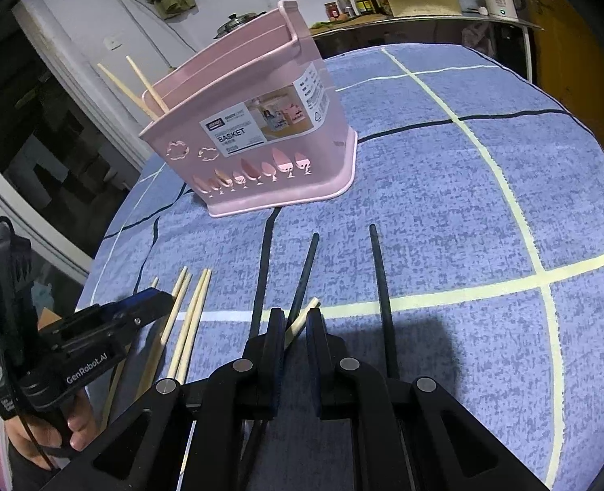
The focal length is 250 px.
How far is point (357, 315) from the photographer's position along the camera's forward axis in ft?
0.397

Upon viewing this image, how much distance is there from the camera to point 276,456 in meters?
0.092

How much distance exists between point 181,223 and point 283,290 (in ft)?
0.532

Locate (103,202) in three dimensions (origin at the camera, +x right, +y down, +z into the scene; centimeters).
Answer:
(-271.2, -62.9, 257.7)

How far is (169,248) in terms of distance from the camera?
0.231 metres

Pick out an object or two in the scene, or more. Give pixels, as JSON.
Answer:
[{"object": "slanted wooden chopstick", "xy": [301, 318]}]

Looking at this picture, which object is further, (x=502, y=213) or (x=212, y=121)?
(x=212, y=121)

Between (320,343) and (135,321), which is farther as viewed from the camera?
(135,321)

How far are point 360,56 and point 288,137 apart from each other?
358 mm

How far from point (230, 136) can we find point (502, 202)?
0.595 feet

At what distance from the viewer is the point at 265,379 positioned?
7.2cm

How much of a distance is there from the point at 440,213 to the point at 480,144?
8.4 cm

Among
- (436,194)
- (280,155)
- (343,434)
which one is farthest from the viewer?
(280,155)

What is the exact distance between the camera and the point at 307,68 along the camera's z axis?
0.403 ft

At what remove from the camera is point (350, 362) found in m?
0.077

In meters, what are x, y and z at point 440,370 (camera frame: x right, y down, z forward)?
(0.063, 0.055, 0.089)

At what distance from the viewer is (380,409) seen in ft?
0.182

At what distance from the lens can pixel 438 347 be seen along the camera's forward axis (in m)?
0.095
